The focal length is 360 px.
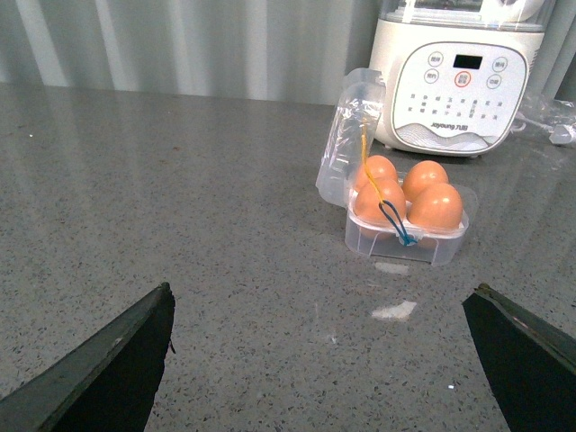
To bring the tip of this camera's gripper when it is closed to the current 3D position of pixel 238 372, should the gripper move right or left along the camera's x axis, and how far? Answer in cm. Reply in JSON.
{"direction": "left", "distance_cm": 3.9}

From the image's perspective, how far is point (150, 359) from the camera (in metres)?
0.085

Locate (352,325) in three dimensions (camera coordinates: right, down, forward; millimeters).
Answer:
(45, 73, 251)

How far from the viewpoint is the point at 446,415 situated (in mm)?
199

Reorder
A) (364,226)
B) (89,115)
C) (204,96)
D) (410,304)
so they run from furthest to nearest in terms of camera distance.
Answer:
(204,96) > (89,115) > (364,226) > (410,304)

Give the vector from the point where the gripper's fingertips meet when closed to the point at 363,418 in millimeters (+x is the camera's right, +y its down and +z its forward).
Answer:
(33, 87, 94)

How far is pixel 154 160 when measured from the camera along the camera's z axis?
18.56 inches

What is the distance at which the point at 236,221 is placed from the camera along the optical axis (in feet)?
1.167

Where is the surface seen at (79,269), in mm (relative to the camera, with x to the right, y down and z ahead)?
(-167, 39, 287)

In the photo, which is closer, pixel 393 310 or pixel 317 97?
pixel 393 310

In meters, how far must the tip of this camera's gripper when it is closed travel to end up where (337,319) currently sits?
0.163

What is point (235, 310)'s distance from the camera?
0.846 feet

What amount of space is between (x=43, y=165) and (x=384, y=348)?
1.482 feet

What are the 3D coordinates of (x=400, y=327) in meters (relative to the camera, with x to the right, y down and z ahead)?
(0.080, 0.074, 0.252)

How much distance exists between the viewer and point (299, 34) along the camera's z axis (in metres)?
0.695

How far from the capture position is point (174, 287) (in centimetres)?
27.5

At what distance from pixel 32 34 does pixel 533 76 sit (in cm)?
99.7

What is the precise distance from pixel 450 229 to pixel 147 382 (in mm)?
272

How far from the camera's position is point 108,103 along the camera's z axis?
26.92 inches

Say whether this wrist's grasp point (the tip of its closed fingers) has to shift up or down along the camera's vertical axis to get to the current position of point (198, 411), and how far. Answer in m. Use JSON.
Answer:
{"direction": "down", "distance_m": 0.083}

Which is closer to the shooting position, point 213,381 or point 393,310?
point 213,381

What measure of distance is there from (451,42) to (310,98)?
0.365 meters

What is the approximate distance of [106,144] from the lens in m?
0.511

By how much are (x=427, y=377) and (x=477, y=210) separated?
0.249m

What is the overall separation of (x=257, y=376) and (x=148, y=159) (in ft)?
1.161

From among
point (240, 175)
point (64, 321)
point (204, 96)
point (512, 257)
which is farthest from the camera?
point (204, 96)

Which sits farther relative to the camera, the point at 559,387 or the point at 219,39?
the point at 219,39
